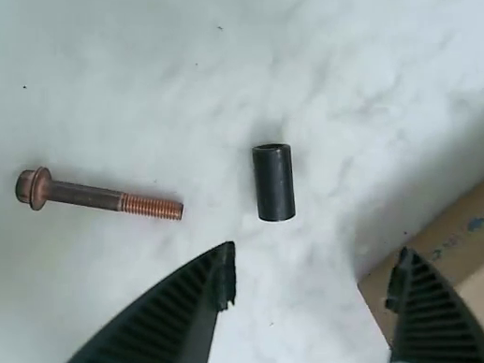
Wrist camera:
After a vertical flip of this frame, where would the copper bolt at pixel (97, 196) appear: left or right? left
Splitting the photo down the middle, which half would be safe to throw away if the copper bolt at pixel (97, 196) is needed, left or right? right
